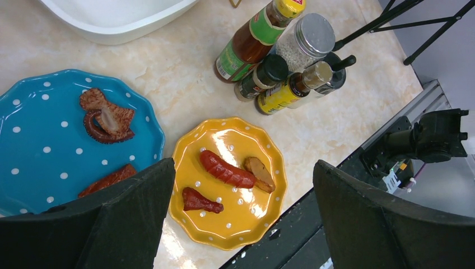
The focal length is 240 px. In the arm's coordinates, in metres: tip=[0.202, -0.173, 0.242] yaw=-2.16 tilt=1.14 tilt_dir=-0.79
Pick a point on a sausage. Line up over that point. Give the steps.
Sausage: at (233, 176)
Going straight down, the gripper lands at: (181, 180)
Gap right in the image: about 0.070 m
Gap up in the image: about 0.007 m
Image right, in the arm's axes = (cos(yaw), sin(yaw)) = (cos(-2.16), sin(-2.16)) = (-0.556, -0.831)
Image up, in the arm's axes = (-sin(yaw), cos(yaw)) = (0.831, -0.556)
Move = gap right * image right + gap up * image up = 0.070 * (-0.556, -0.831) + 0.007 * (0.831, -0.556) = (-0.033, -0.062) m
Goal = tip + move = (0.202, -0.173) + (-0.033, -0.062) = (0.169, -0.235) m
Distance to move = sqrt((-0.033)^2 + (-0.062)^2) = 0.070 m
Lined up before the move (within 0.02 m)? 0.070 >= 0.02, so no
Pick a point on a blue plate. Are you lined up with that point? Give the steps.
Blue plate: at (53, 159)
Going straight down, the gripper lands at: (181, 180)
Gap right in the image: about -0.155 m
Gap up in the image: about 0.021 m
Image right, in the arm's axes = (cos(yaw), sin(yaw)) = (cos(-2.16), sin(-2.16)) = (-0.556, -0.831)
Image up, in the arm's axes = (-sin(yaw), cos(yaw)) = (0.831, -0.556)
Move = gap right * image right + gap up * image up = -0.155 * (-0.556, -0.831) + 0.021 * (0.831, -0.556) = (0.104, 0.117) m
Goal = tip + move = (0.202, -0.173) + (0.104, 0.117) = (0.306, -0.056) m
Distance to move = sqrt(0.104^2 + 0.117^2) = 0.157 m
Lined up (within 0.02 m)? 0.157 >= 0.02, so no
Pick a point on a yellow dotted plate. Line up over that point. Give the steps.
Yellow dotted plate: at (231, 229)
Going straight down, the gripper lands at: (181, 180)
Gap right in the image: about 0.080 m
Gap up in the image: about -0.071 m
Image right, in the arm's axes = (cos(yaw), sin(yaw)) = (cos(-2.16), sin(-2.16)) = (-0.556, -0.831)
Image up, in the arm's axes = (-sin(yaw), cos(yaw)) = (0.831, -0.556)
Move = gap right * image right + gap up * image up = 0.080 * (-0.556, -0.831) + (-0.071) * (0.831, -0.556) = (-0.103, -0.027) m
Goal = tip + move = (0.202, -0.173) + (-0.103, -0.027) = (0.099, -0.200) m
Distance to move = sqrt((-0.103)^2 + (-0.027)^2) = 0.106 m
Lined up before the move (within 0.02 m)? 0.106 >= 0.02, so no
